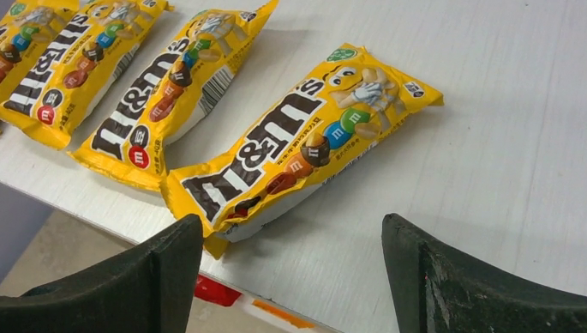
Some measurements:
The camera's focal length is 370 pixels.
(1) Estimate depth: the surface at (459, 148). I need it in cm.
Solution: 16.3cm
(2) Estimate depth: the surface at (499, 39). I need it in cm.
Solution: 19.0cm
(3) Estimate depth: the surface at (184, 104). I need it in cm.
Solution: 19.0cm
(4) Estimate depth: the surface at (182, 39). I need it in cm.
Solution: 20.9cm
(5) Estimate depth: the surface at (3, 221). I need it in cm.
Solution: 64.1cm
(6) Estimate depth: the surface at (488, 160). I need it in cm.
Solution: 15.7cm
